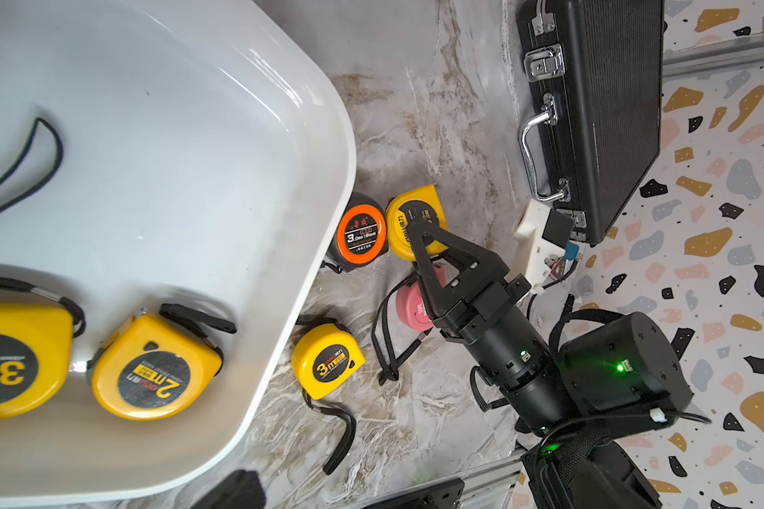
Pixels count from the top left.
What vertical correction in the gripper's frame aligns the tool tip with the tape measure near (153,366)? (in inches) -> down by 1.4
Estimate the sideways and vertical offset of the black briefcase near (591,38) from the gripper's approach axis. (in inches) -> right by 6.7, up by 6.2
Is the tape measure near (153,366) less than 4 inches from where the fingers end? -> No
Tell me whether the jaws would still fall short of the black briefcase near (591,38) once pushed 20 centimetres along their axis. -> Yes
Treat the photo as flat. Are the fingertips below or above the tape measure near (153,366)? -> Below
